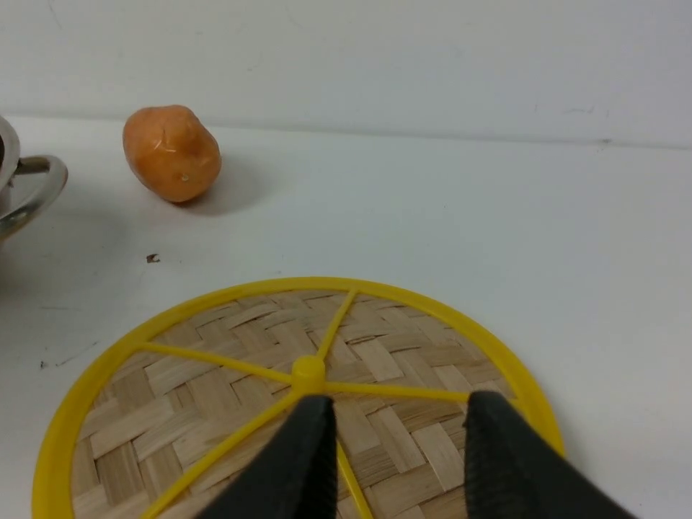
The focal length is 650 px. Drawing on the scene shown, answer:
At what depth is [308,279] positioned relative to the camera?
1.271ft

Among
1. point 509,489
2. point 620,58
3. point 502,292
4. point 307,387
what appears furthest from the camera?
point 620,58

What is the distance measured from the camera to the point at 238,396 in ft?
0.945

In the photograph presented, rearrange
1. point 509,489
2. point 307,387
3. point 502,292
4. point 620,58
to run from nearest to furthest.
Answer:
point 509,489
point 307,387
point 502,292
point 620,58

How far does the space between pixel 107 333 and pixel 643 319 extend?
0.303 meters

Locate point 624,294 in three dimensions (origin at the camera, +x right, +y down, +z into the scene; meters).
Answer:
(0.170, 0.021, 0.391)

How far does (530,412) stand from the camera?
29.5 cm

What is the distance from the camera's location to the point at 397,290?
37.8cm

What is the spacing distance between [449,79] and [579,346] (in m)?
0.286

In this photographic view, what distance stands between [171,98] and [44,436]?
367mm

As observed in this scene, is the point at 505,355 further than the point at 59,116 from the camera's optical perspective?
No

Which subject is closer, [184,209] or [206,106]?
[184,209]

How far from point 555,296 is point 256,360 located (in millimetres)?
190

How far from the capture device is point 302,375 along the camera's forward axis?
286mm

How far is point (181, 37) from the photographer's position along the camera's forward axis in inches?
22.20

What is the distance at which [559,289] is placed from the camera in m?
0.396

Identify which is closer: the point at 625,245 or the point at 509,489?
the point at 509,489

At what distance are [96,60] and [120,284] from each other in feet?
0.894

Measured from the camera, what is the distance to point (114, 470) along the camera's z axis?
26.7 cm

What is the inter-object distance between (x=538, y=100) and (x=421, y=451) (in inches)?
15.05

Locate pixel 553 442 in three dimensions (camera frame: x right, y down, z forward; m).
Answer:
(0.090, 0.080, 0.280)

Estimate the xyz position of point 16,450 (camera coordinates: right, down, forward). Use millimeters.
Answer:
(-148, 86, 304)

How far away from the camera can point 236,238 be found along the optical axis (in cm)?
44.6
